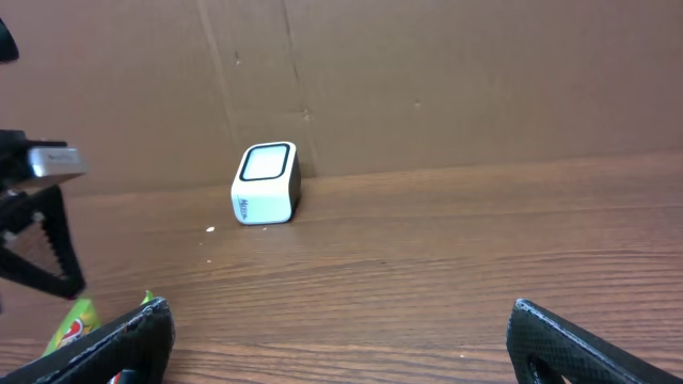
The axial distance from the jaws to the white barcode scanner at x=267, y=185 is 38.7 cm.
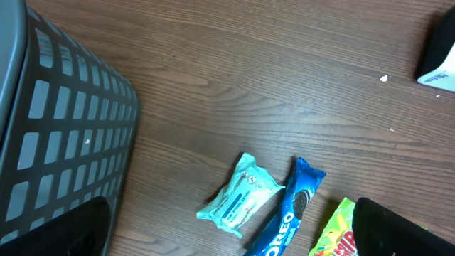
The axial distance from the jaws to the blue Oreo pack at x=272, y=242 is 16.2 cm.
